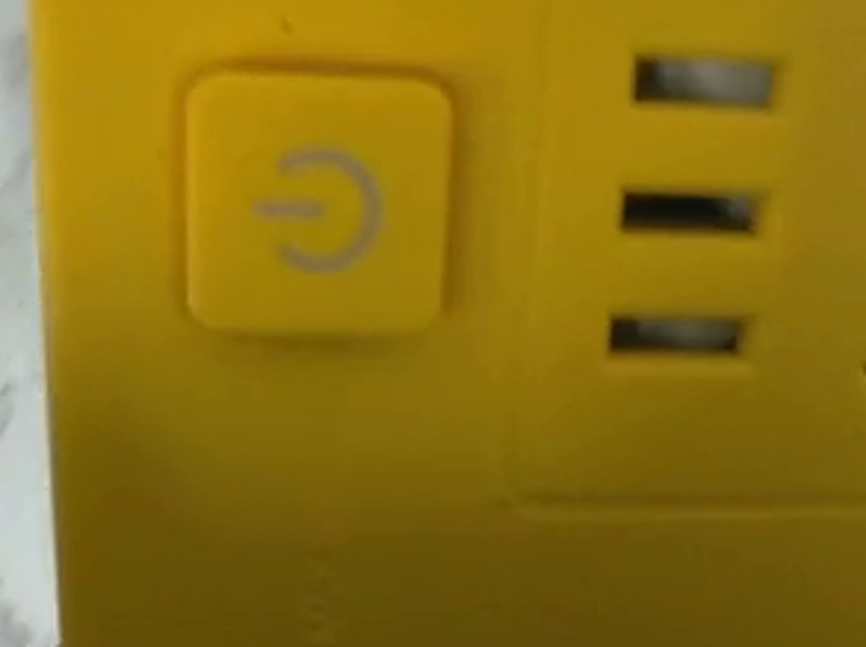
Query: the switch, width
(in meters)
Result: I'd put it at 0.012 m.
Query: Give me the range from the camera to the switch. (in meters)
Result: Depth: 0.053 m.
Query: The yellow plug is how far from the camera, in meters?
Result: It's about 0.053 m away.
